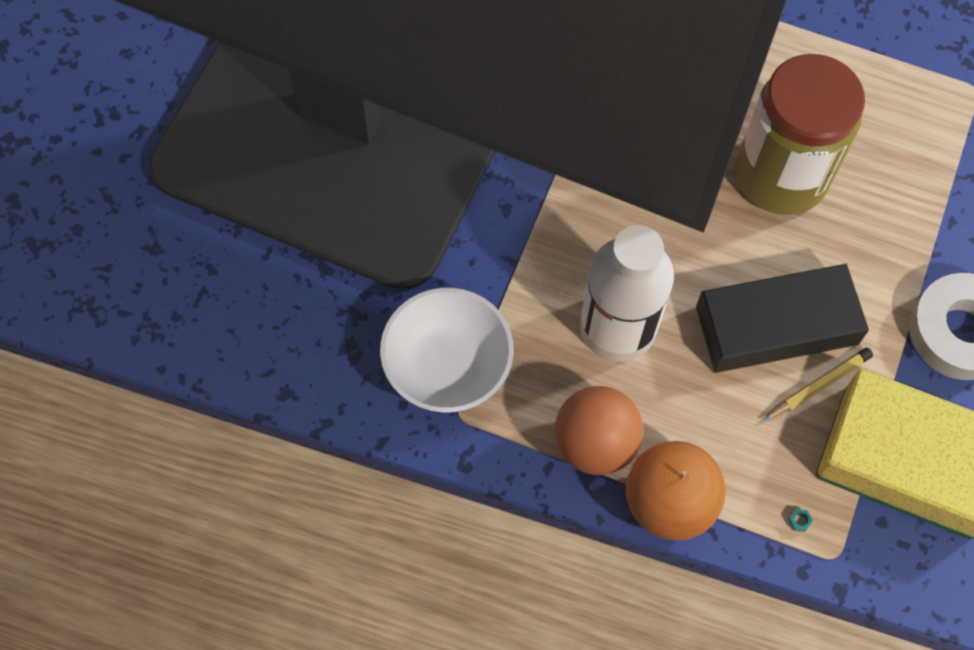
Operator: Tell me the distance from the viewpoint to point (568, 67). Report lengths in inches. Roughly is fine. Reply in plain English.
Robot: Point (568, 67) sits about 31 in away.
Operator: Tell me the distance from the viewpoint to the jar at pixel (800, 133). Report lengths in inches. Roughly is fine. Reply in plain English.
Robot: The jar at pixel (800, 133) sits about 35 in away.
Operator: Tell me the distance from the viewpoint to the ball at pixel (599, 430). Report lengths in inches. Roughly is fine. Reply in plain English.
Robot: The ball at pixel (599, 430) sits about 34 in away.
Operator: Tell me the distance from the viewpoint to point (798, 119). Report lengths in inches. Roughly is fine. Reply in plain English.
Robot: Point (798, 119) sits about 35 in away.
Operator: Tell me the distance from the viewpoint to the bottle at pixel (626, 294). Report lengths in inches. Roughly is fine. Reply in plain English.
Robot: The bottle at pixel (626, 294) sits about 34 in away.
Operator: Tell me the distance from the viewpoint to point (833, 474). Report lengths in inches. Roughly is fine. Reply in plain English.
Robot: Point (833, 474) sits about 35 in away.
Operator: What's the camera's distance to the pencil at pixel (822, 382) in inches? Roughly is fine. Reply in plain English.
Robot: Looks like 37 in.
